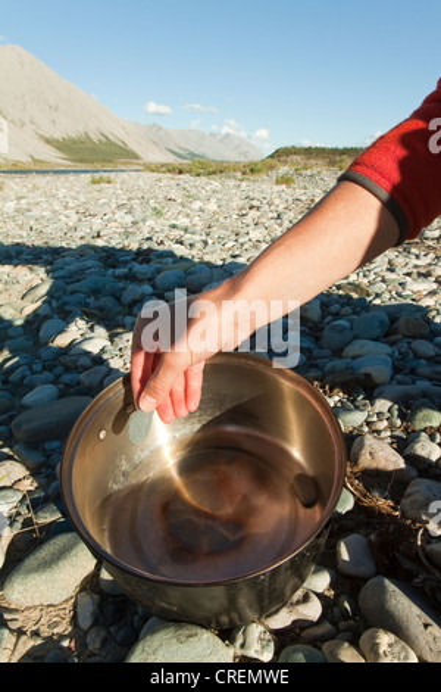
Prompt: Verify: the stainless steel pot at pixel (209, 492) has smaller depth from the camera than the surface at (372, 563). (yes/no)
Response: no

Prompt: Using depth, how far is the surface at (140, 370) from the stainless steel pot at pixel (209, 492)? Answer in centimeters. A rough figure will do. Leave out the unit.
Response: 13

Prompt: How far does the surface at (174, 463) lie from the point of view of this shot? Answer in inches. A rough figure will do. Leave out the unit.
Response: 21

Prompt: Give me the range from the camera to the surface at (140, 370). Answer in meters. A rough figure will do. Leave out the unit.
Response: 0.42

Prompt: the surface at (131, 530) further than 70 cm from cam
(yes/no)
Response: no

